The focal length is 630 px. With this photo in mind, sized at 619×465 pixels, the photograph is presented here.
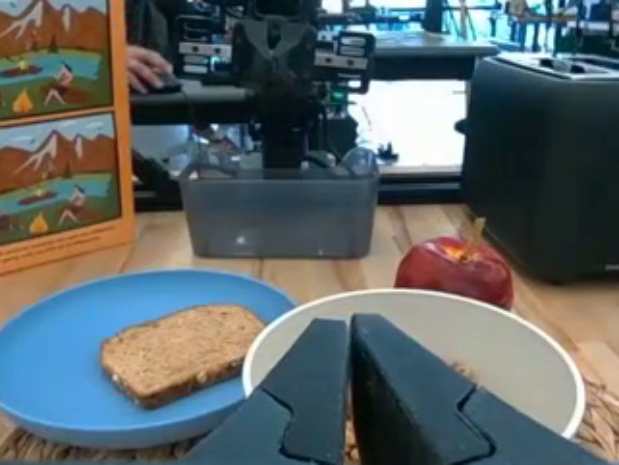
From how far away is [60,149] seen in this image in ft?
1.879

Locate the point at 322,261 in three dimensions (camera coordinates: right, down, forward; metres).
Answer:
(0.013, 0.028, 0.609)

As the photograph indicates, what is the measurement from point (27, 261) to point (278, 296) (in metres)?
0.289

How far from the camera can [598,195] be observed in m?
0.513

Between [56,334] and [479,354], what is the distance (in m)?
0.275

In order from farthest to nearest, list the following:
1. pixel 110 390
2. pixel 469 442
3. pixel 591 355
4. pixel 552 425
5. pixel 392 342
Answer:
pixel 591 355
pixel 110 390
pixel 552 425
pixel 392 342
pixel 469 442

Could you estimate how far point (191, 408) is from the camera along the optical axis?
0.360 metres

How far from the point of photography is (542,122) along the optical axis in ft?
1.702

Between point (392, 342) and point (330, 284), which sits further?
point (330, 284)

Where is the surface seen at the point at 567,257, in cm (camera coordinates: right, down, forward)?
(21.7, 2.1, 53.3)

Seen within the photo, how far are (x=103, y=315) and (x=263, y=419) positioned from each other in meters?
0.409

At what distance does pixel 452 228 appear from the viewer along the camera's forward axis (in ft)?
2.271

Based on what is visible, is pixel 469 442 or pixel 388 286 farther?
pixel 388 286

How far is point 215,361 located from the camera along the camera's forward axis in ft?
1.275

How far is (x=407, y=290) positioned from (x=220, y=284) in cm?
17.4

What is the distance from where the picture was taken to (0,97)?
522 millimetres

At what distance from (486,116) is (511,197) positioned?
0.108 metres

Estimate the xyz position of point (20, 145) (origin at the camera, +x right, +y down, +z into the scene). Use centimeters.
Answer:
(-25.7, -7.7, 54.7)

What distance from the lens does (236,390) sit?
1.229 feet

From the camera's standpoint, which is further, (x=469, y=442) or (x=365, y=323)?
(x=365, y=323)

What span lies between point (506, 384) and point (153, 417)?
193mm

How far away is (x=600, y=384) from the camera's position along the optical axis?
40.4cm

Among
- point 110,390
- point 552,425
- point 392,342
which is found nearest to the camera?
point 392,342
